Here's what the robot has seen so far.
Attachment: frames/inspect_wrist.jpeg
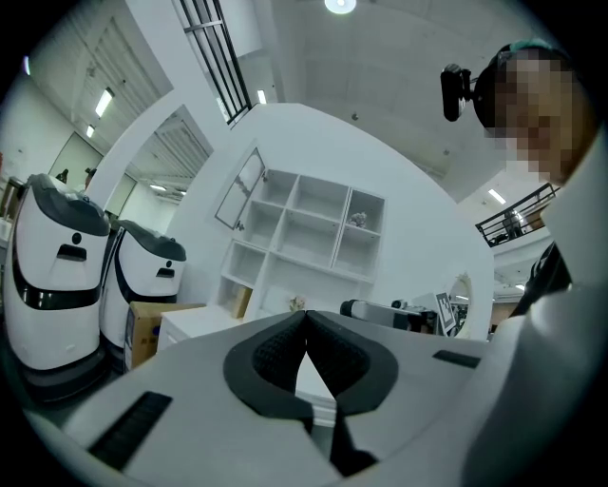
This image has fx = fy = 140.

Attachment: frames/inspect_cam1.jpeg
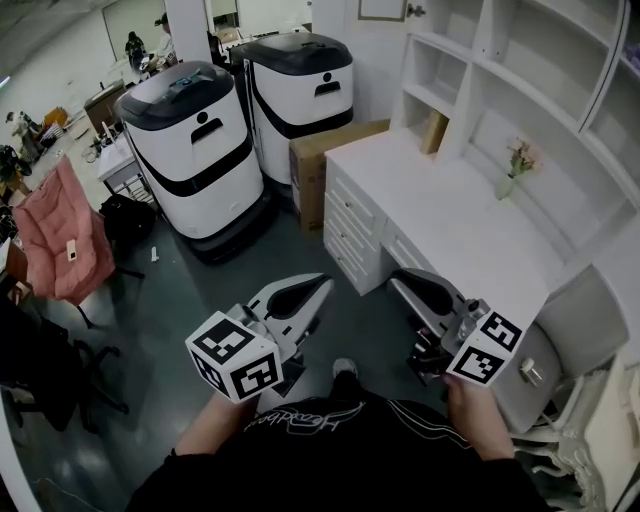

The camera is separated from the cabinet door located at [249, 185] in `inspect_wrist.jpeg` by 95.2 cm.
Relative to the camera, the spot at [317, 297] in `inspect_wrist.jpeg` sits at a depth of 105.2 cm.
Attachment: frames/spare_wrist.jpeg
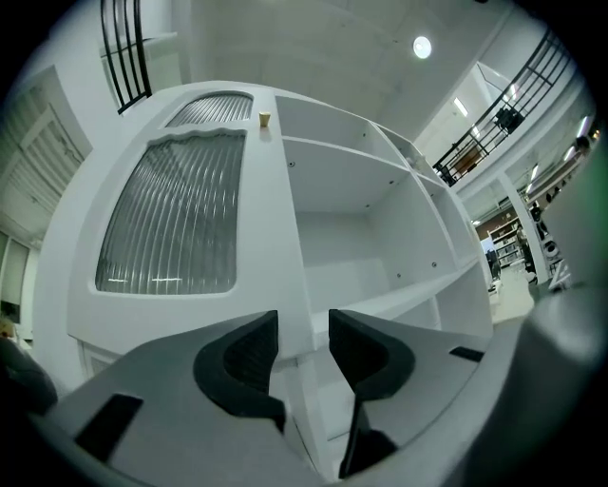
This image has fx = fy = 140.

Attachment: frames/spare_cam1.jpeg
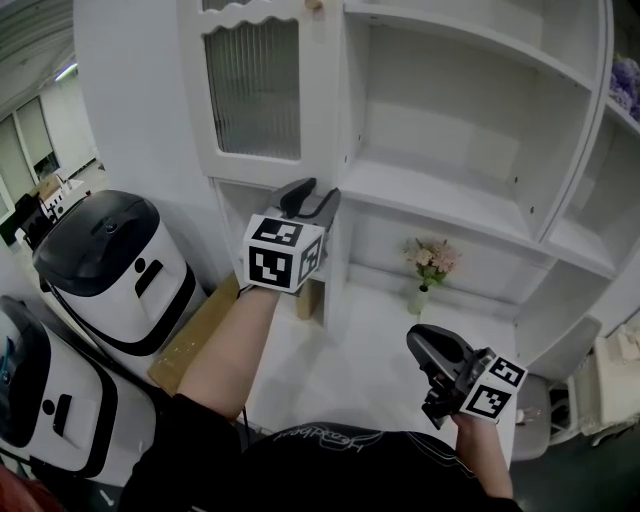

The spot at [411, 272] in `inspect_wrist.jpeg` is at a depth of 105.4 cm.
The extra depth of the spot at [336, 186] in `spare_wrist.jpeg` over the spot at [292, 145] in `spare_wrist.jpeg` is 14.1 cm.
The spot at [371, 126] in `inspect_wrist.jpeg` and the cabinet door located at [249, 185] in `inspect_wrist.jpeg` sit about 455.4 cm from each other.
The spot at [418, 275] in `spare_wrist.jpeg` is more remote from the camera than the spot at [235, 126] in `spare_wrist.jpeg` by 16.5 cm.
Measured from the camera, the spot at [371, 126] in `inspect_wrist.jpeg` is 331.5 cm away.
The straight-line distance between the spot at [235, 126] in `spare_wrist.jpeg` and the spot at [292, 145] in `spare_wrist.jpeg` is 11.4 cm.
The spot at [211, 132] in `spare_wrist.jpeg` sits 19.1 cm from the camera.
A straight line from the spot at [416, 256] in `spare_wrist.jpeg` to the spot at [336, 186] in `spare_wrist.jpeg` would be 32.3 cm long.
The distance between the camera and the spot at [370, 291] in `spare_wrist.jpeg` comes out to 44.6 cm.
